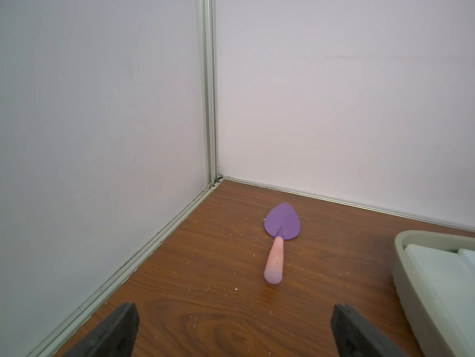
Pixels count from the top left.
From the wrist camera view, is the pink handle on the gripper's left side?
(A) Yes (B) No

(B) No

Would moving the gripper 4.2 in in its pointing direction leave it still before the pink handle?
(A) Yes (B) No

(A) Yes

